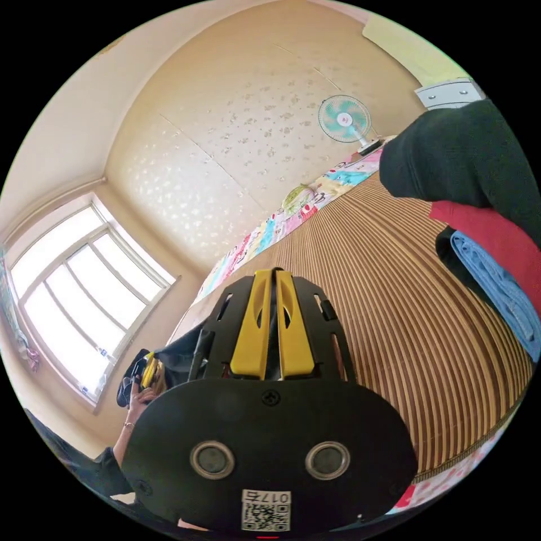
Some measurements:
* **Euclidean distance the surface at <158, 166> to the surface at <204, 267>:** 148cm.
* **depth at the surface at <181, 183>:** 145cm.
* **depth at the surface at <158, 166>:** 134cm.
* **deeper of the surface at <204, 267> and the surface at <308, 353>:** The surface at <204, 267>.
* **the surface at <285, 214> depth from viewpoint:** 118cm.
* **distance between the surface at <285, 214> and the surface at <406, 285>:** 111cm.
* **camera depth of the surface at <222, 211>:** 160cm.
